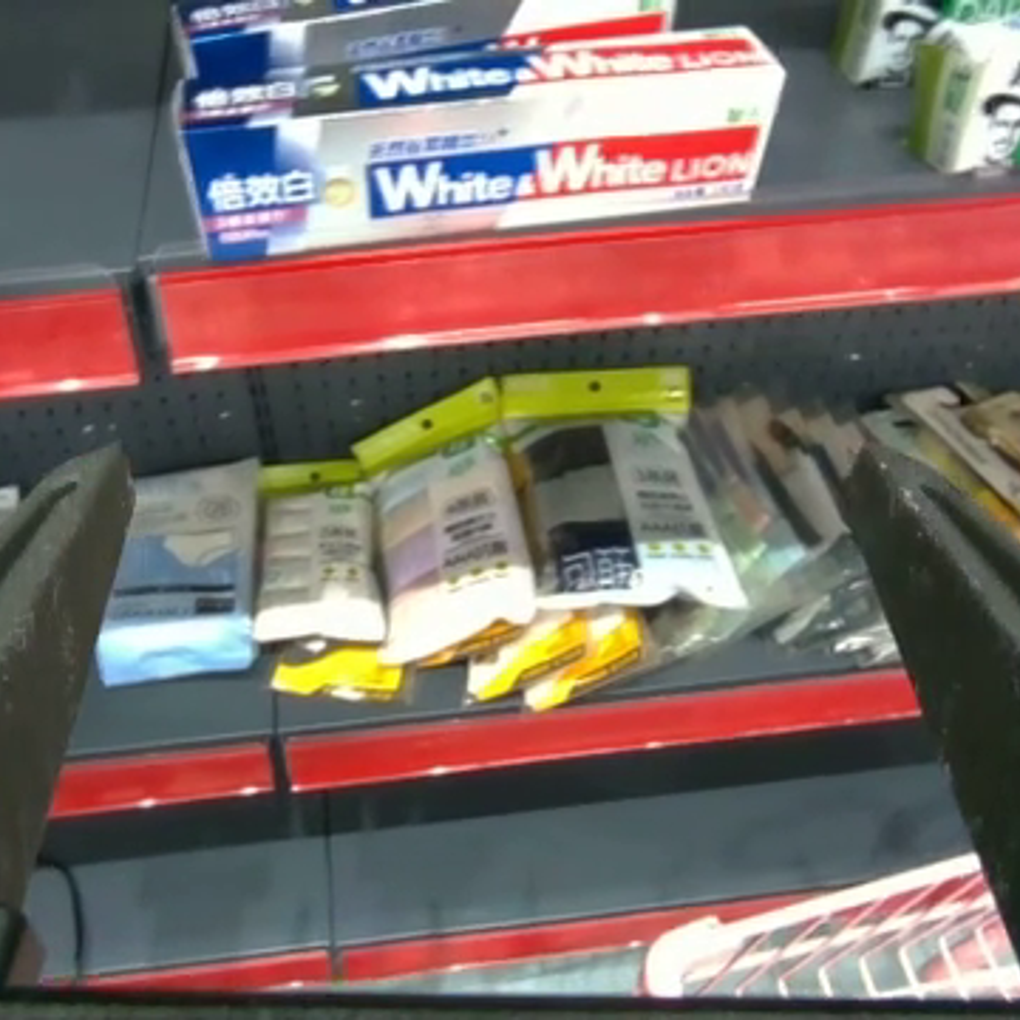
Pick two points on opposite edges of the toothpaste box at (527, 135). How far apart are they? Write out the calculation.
Real size ≈ 22.4 cm
Endpoints: (188, 173), (774, 109)
Size in pixels = √((774 - 188)² + (173 - 109)²) = 589 px
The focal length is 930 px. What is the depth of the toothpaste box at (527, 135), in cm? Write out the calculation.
Distance from the camera = focal length · real size / size in pixels = 930 · 22.4 / 589 = 35.4 cm
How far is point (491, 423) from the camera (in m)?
0.750
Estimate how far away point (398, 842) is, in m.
0.991
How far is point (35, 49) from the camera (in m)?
0.520
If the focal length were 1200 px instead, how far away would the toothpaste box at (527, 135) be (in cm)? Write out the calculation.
Distance from the camera = focal length · real size / size in pixels = 1200 · 22.4 / 589 = 45.6 cm
